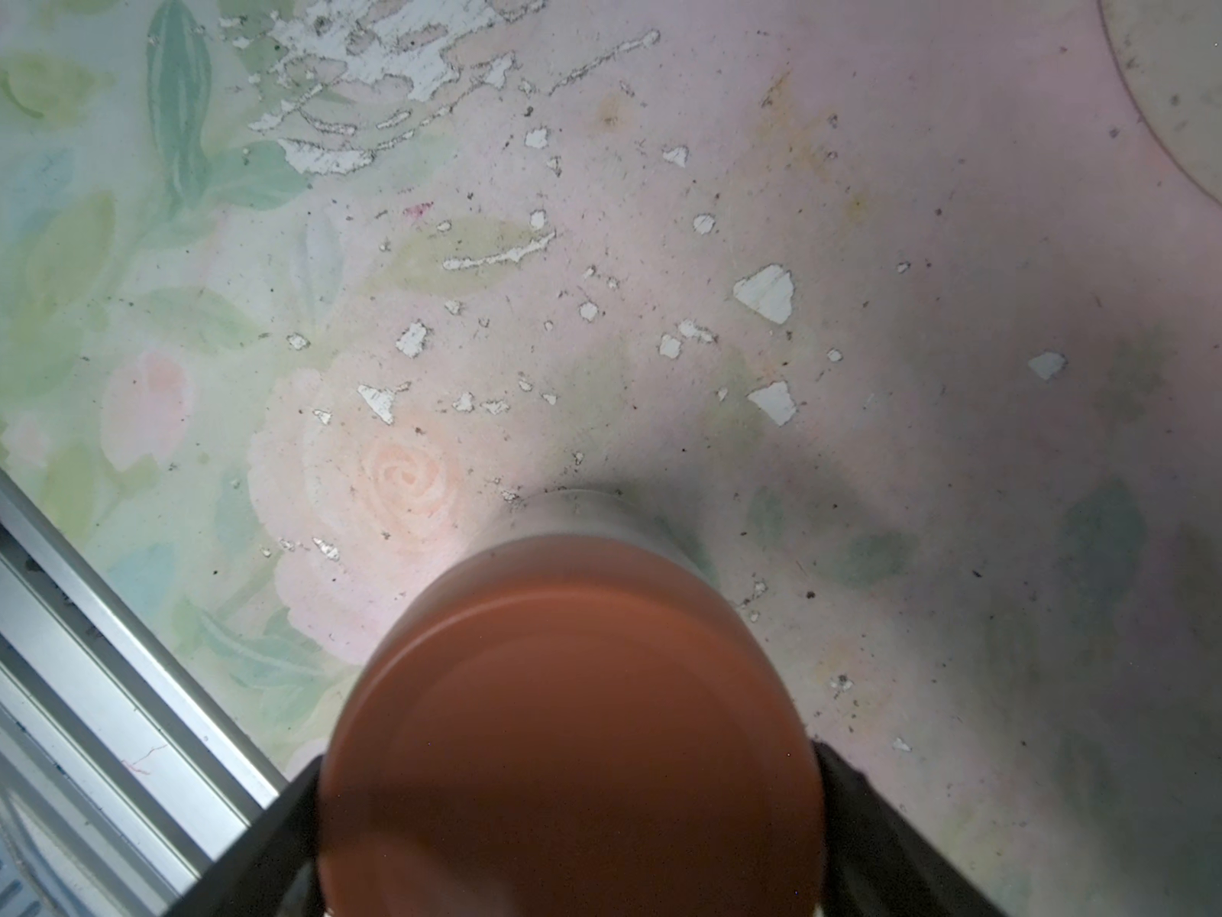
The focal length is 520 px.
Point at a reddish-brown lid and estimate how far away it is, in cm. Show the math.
Pixel: (574, 762)
Endpoints: (337, 726), (800, 726)
Size in pixels = 800 - 337 = 463 px
Actual size ≈ 6.7 cm
Depth = focal length × actual size / size in pixels = 520 × 6.7 / 463 = 7.5 cm
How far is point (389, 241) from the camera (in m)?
0.184
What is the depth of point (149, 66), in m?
0.182
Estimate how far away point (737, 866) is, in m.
0.075
